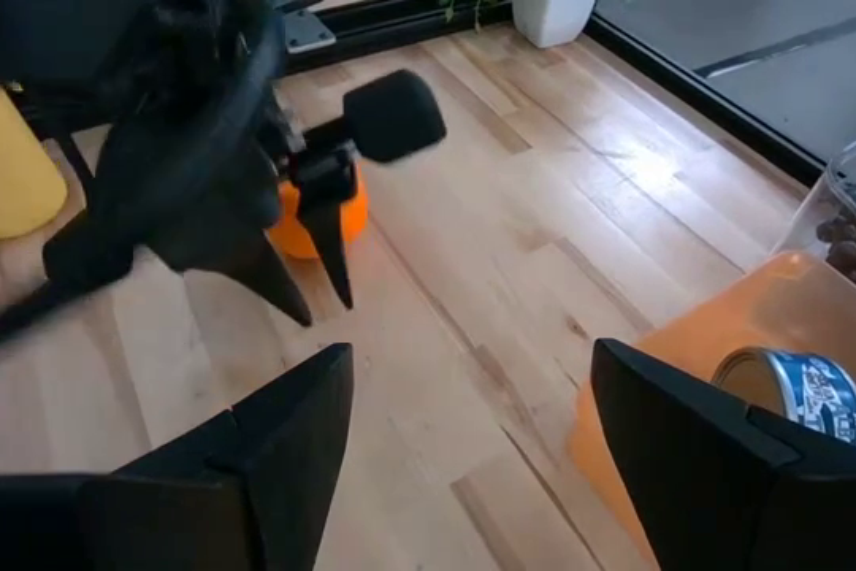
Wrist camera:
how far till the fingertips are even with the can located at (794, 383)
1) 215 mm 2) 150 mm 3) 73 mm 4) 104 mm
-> 4) 104 mm
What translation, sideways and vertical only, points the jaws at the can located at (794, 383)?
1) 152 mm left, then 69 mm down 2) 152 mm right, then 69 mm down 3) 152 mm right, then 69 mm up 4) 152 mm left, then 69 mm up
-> 2) 152 mm right, then 69 mm down
